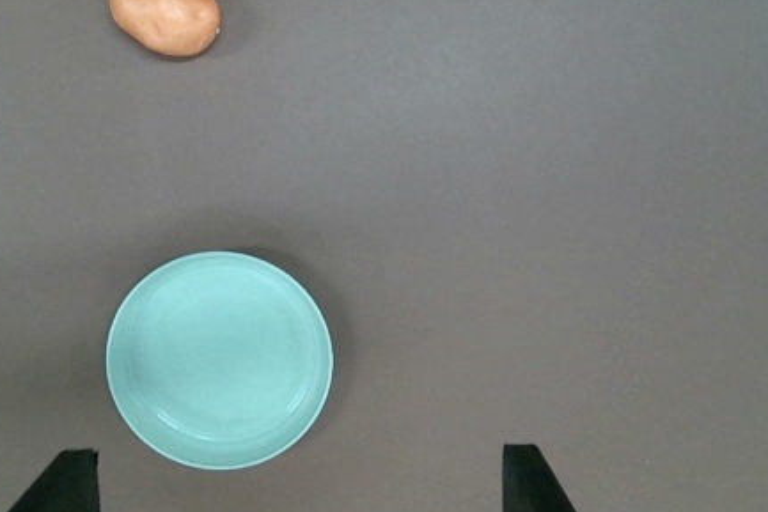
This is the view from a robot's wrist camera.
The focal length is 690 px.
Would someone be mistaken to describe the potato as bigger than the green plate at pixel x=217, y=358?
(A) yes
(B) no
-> A
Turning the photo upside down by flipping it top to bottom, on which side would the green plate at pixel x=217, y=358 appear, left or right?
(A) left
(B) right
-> A
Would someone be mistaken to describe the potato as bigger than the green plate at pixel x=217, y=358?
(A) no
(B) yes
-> B
